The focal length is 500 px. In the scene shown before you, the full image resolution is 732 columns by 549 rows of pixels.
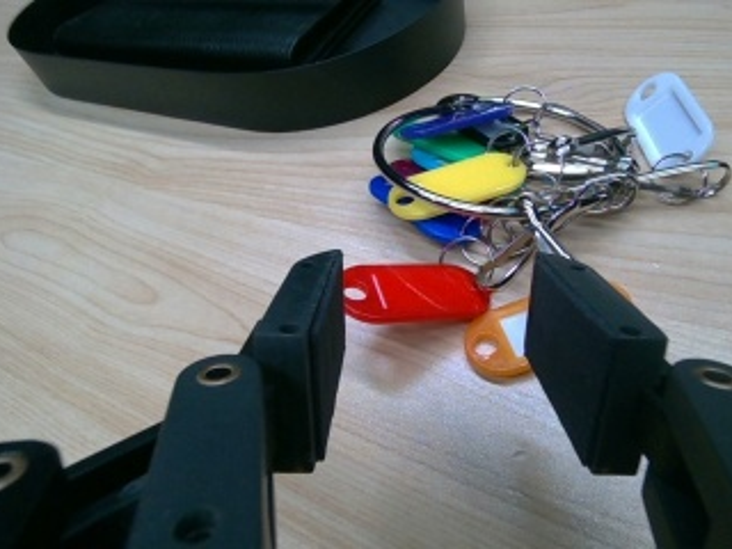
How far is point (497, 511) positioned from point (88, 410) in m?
0.13

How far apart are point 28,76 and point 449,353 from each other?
0.35m

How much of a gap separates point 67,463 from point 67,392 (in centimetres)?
2.9

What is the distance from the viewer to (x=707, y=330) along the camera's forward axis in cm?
12.9

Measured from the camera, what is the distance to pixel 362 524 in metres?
0.12

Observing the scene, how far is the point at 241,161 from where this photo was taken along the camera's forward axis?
22.6 centimetres

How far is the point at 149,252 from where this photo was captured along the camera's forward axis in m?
0.20

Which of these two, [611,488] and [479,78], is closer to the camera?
[611,488]

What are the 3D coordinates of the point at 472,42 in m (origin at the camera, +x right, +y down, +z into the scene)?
(0.054, -0.118, 0.248)

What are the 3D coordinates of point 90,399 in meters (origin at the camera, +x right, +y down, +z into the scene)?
(-0.087, 0.040, 0.163)

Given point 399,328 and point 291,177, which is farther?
point 291,177

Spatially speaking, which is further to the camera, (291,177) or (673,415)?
(291,177)

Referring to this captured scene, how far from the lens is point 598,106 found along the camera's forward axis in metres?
0.20

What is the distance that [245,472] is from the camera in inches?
2.09

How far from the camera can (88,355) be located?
17.5 centimetres

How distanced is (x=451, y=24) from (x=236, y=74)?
10.1 cm

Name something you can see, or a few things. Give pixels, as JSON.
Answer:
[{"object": "metal ring", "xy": [463, 156]}]

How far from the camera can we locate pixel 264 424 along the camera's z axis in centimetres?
6.1
